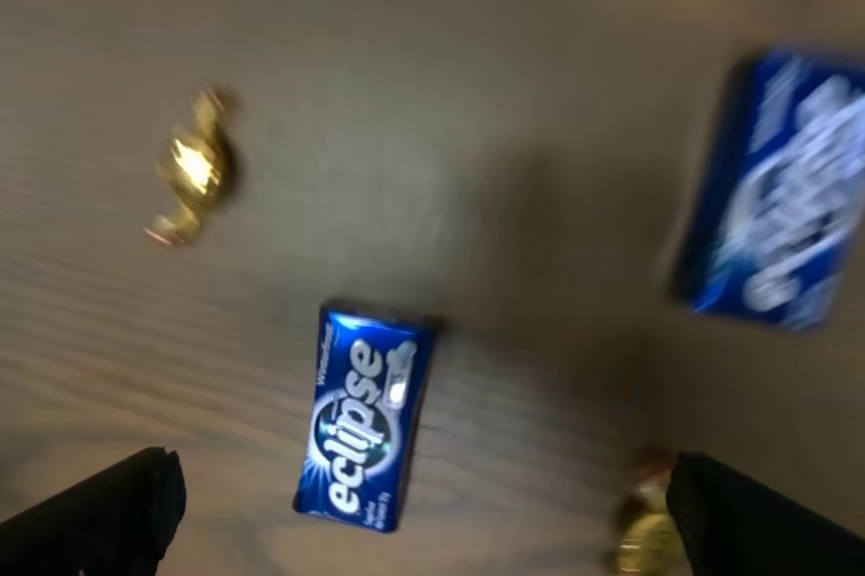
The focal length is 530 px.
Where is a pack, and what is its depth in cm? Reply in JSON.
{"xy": [362, 418], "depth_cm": 22.1}
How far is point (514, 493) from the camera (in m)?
0.233
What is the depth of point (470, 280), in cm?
22.8
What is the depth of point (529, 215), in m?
0.221
